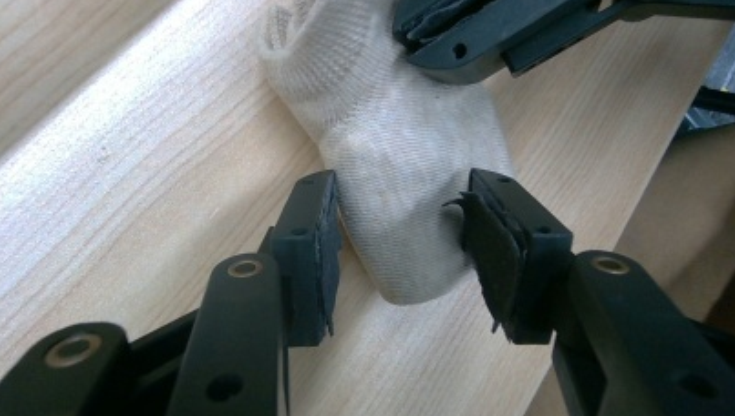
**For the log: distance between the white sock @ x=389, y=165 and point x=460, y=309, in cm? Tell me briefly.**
Roughly 6.6 cm in a straight line.

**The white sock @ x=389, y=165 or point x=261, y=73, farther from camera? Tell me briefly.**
Point x=261, y=73, by depth.

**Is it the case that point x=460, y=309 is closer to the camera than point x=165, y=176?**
no

